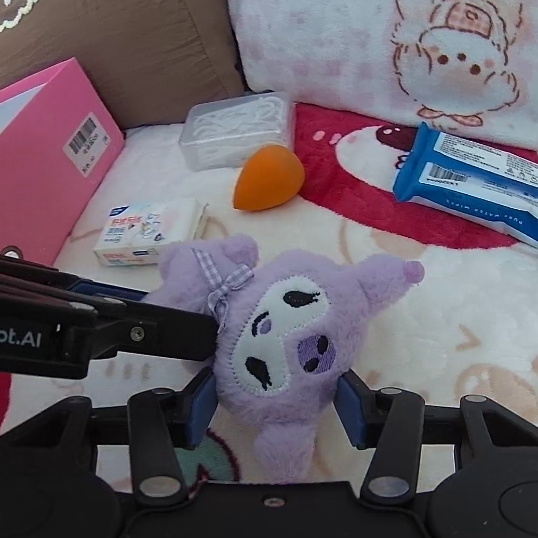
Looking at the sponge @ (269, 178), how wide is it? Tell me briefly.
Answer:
The true width of the sponge @ (269, 178) is 0.04m.
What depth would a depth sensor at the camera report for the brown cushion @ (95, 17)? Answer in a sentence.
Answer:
From where the picture was taken, the brown cushion @ (95, 17) is about 0.26m away.
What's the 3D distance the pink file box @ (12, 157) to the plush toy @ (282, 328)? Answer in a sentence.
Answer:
As the crow flies, the pink file box @ (12, 157) to the plush toy @ (282, 328) is 0.25m.
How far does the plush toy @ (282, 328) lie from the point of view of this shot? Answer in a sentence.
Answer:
From the viewpoint of this photo, the plush toy @ (282, 328) is 0.13m away.
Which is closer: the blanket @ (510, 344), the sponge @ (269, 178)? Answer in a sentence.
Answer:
The blanket @ (510, 344) and the sponge @ (269, 178) differ in depth, and the closer of them is the blanket.
